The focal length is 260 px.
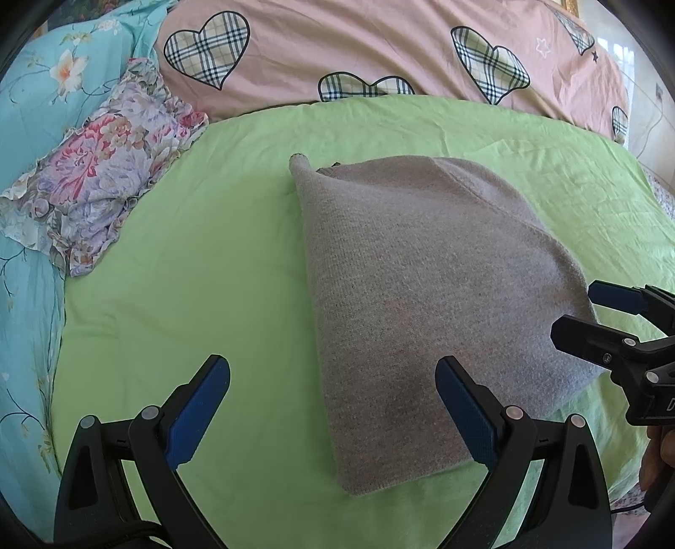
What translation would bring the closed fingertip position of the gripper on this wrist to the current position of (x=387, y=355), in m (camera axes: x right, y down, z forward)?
(0.029, 0.002, 0.001)

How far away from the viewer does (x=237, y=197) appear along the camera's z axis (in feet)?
0.997

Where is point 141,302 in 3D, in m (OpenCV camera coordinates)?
(-0.204, 0.019, 0.224)

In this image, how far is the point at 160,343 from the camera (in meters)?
0.190

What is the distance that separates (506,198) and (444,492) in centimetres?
25.7

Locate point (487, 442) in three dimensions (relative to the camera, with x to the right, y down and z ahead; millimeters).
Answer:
(48, 49, 59)

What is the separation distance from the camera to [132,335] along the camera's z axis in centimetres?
19.2

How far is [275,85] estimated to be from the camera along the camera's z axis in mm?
405

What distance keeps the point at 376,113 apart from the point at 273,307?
15.84 inches

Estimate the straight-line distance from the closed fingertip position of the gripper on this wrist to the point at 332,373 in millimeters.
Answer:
15

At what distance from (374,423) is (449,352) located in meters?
0.056

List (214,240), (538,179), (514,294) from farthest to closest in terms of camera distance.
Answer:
(538,179)
(214,240)
(514,294)

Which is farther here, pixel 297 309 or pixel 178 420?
pixel 297 309

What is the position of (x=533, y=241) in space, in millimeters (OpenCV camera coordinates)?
(165, -35, 165)

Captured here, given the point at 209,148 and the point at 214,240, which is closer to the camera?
the point at 214,240

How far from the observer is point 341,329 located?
5.50 inches

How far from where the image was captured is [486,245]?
0.527 ft

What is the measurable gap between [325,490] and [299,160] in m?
0.316

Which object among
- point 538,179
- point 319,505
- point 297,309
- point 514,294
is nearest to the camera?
point 319,505

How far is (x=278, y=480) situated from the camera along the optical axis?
127 mm

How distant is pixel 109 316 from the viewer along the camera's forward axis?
20.8 centimetres

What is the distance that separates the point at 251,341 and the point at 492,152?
449 mm

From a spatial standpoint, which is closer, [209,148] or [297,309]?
[297,309]

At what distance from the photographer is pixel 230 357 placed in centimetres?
18.1

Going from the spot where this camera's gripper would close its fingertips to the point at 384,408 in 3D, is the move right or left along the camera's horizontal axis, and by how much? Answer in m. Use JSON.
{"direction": "right", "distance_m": 0.027}

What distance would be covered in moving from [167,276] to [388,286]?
0.766 feet

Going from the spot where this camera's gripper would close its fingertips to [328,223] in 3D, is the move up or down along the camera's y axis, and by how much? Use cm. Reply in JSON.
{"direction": "up", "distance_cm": 7.6}
